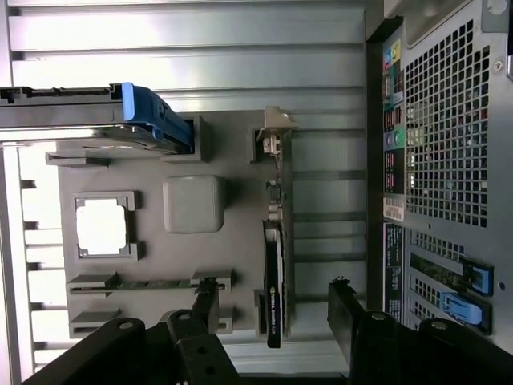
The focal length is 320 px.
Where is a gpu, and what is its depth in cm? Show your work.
Location: (274, 273)
Endpoints: (273, 220), (276, 347)
Size in pixels = sqrt((276 - 273)^2 + (347 - 220)^2) = 127 px
Physical size: about 9.3 cm
Distance = focal length * physical size / size in pixels = 320 * 9.3 / 127 = 23.4 cm
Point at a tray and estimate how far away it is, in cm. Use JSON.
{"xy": [236, 240], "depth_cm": 29.9}
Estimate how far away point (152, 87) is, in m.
0.295
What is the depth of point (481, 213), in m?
0.165
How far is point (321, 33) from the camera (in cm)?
29.0
